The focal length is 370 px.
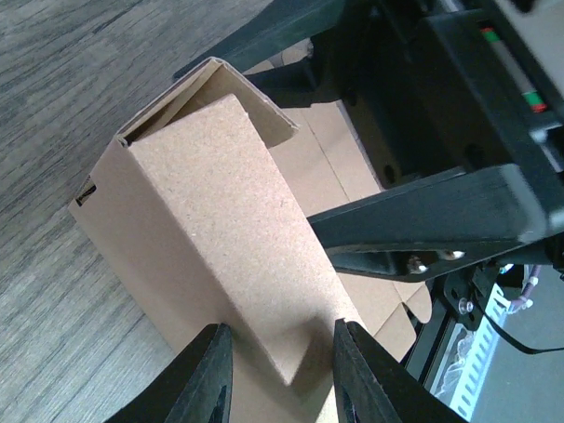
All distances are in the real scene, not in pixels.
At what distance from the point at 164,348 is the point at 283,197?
0.149 metres

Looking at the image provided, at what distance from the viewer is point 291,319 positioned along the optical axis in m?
0.089

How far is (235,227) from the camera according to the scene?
0.083 meters

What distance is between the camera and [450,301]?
12.98 inches

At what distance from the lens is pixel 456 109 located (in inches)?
4.08

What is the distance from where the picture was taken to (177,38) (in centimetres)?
21.8

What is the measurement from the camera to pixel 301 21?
0.383 feet

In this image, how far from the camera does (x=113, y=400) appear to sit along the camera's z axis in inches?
7.16

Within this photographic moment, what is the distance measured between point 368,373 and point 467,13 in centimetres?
10.4

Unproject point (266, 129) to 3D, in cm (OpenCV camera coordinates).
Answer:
(-0.5, -2.4, 10.9)

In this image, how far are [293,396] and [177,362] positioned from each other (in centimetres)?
3.4

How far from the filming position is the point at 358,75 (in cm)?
15.2

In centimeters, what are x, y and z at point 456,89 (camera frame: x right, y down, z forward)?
(4.9, -3.4, 10.2)

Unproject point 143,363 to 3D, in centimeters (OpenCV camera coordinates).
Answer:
(-7.3, 8.0, 19.1)

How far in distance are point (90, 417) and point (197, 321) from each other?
4.36 inches

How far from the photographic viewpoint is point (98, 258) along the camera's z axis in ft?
0.604

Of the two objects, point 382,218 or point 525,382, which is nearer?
point 382,218

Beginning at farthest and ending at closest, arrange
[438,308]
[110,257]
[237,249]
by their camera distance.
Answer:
[438,308] → [110,257] → [237,249]

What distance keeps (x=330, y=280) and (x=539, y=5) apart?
0.271 ft

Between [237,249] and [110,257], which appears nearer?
[237,249]

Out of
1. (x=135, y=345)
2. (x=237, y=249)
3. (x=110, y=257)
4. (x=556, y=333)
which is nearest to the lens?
(x=237, y=249)

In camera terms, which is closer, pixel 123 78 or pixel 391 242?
pixel 391 242

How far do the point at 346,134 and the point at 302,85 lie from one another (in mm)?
138
